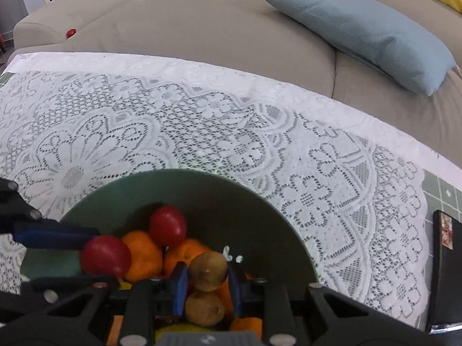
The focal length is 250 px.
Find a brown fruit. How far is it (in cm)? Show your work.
Pixel: (209, 268)
Edge pixels: (208, 251), (208, 291)
Apparent span = 291 - 251 = 40 px
Real span ≈ 2.5 cm
Distance = focal length · real span / apparent span = 250 · 2.5 / 40 = 15.6 cm
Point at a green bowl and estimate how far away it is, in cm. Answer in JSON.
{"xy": [224, 214], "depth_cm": 20.0}
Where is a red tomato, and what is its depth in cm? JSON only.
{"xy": [105, 254], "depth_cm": 14.2}
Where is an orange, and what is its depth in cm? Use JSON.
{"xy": [147, 256], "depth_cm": 19.3}
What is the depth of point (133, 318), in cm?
7.0
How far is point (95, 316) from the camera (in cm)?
6.9
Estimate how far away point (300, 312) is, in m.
0.090
